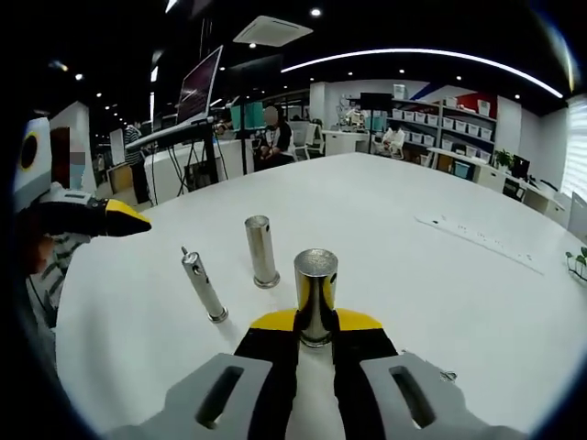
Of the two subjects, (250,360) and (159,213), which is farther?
(159,213)

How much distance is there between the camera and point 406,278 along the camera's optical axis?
0.569ft

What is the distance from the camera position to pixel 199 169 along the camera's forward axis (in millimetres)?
1950

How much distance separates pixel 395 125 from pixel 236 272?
17.138 feet

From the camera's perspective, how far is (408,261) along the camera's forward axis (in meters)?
0.196

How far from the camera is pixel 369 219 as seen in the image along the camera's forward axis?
0.939ft

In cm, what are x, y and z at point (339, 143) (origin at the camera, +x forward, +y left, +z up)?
(301.0, -56.6, 134.7)

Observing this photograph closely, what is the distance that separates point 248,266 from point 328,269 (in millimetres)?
135

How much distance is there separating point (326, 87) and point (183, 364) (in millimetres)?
6656

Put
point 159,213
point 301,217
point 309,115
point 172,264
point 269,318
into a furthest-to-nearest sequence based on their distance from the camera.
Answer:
1. point 309,115
2. point 159,213
3. point 301,217
4. point 172,264
5. point 269,318

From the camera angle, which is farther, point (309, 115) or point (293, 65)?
point (309, 115)

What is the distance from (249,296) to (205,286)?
0.169 ft

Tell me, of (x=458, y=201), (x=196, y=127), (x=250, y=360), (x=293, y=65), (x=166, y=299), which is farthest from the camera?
(x=293, y=65)

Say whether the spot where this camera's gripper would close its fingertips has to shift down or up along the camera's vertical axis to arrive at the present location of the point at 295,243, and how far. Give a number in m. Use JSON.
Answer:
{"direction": "up", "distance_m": 0.039}

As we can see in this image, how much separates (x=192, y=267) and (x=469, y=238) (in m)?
0.355

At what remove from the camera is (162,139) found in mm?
372

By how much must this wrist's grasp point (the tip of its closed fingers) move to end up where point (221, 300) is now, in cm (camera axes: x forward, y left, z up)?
(2.7, 7.9, -0.6)

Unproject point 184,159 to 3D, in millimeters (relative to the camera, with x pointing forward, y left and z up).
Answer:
(1481, 1123, 598)

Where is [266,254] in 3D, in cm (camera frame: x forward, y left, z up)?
(15.6, 3.2, -2.5)

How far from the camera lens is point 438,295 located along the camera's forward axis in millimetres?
147

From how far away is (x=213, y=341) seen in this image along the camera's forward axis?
11.5cm

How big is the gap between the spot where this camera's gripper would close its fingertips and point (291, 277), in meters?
0.060

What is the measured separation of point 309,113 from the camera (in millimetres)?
5330

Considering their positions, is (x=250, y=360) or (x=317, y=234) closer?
(x=250, y=360)

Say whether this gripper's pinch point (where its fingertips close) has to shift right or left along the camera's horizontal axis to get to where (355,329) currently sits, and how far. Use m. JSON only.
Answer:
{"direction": "right", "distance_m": 0.019}

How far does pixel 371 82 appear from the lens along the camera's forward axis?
418.1 centimetres

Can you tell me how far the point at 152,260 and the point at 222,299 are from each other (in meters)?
0.130
